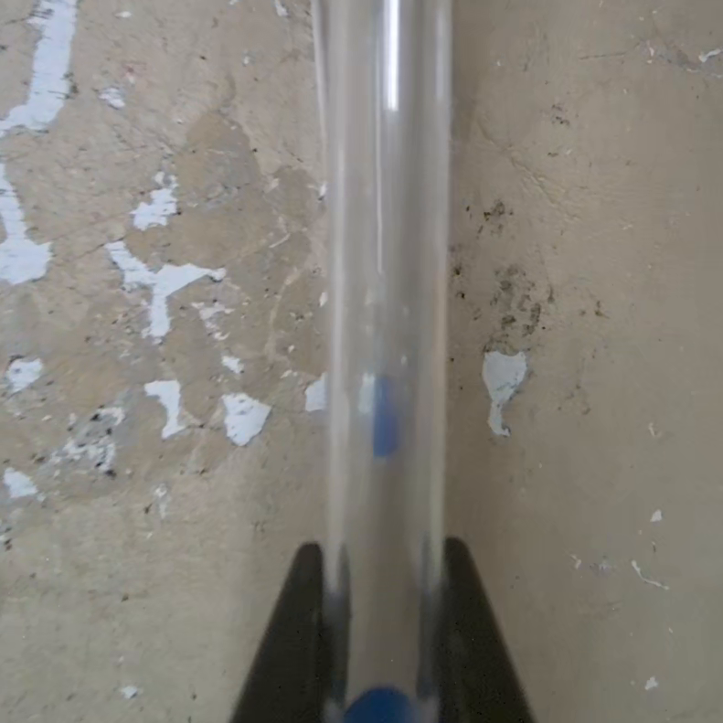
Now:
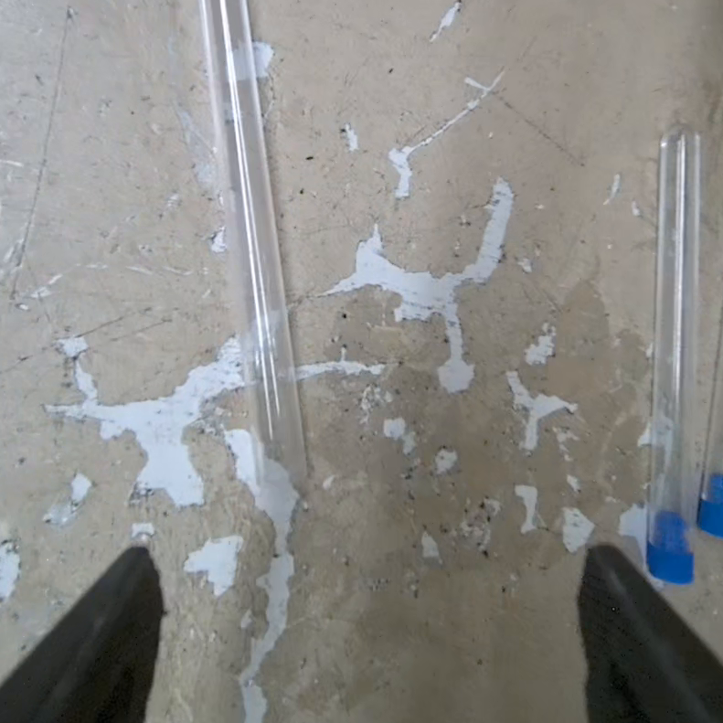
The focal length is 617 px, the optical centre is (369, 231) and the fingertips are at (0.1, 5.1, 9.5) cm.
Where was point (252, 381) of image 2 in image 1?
out of view
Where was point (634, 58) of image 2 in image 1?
out of view
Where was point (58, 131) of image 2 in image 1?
out of view
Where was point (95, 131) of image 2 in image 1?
out of view
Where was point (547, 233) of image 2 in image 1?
[142, 51]
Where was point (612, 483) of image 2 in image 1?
[290, 354]
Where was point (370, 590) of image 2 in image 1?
out of view
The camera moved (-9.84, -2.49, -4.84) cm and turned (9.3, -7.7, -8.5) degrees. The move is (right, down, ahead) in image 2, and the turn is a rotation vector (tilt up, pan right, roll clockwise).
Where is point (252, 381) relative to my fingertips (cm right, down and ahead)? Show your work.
Match in image 1: out of view, so can't triangulate
Depth ≈ 18.8 cm
Right of the camera ≈ -3.6 cm
Down from the camera ≈ 4.3 cm
From the fingertips = (right, down, depth) − fingertips = (-3.6, 4.3, 18.8) − (0.1, 5.1, 9.5) = (-3.7, -0.8, 9.3) cm
Is that point where the fingertips would close? no
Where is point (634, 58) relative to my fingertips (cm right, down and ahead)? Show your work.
Match in image 1: out of view, so can't triangulate
Depth ≈ 24.5 cm
Right of the camera ≈ 10.6 cm
Down from the camera ≈ -6.4 cm
From the fingertips = (right, down, depth) − fingertips = (10.6, -6.4, 24.5) − (0.1, 5.1, 9.5) = (10.5, -11.5, 15.0) cm
Is that point where the fingertips would close? no
